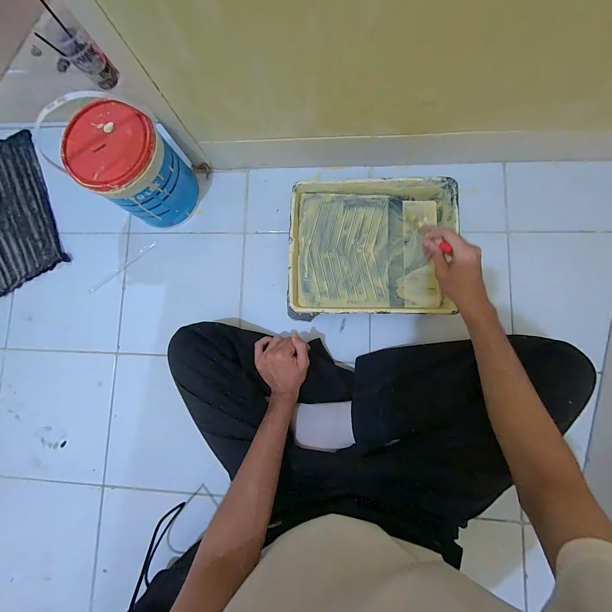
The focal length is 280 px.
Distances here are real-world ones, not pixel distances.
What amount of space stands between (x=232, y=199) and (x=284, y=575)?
682 mm

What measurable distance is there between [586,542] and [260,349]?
457 millimetres

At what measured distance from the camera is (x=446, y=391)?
53.8 cm

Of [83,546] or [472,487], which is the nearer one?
[472,487]

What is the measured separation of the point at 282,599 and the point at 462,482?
344 mm

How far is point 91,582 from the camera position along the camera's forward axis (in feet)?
1.989

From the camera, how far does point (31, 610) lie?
623mm

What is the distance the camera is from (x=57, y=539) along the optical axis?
634mm

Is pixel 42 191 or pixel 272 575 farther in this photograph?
pixel 42 191

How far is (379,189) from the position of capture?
0.594 m

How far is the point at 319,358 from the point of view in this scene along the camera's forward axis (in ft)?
1.892

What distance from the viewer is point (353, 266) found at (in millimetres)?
603

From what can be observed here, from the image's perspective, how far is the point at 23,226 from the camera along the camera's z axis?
71.9 cm

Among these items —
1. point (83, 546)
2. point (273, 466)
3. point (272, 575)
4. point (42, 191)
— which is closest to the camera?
point (272, 575)

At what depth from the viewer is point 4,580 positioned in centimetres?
63.9

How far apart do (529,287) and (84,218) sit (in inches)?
42.55

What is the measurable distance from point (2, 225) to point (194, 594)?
94.2cm

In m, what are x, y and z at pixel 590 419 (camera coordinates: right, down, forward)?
(0.574, 0.229, 0.561)

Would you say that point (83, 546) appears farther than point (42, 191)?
No

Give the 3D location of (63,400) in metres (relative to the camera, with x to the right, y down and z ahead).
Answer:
(-0.592, 0.230, 0.678)

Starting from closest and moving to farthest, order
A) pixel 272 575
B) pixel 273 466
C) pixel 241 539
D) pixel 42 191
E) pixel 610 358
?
pixel 272 575
pixel 241 539
pixel 273 466
pixel 610 358
pixel 42 191

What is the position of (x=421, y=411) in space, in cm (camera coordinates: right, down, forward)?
(22.0, 20.2, 53.2)

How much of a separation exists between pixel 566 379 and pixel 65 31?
1.226 metres
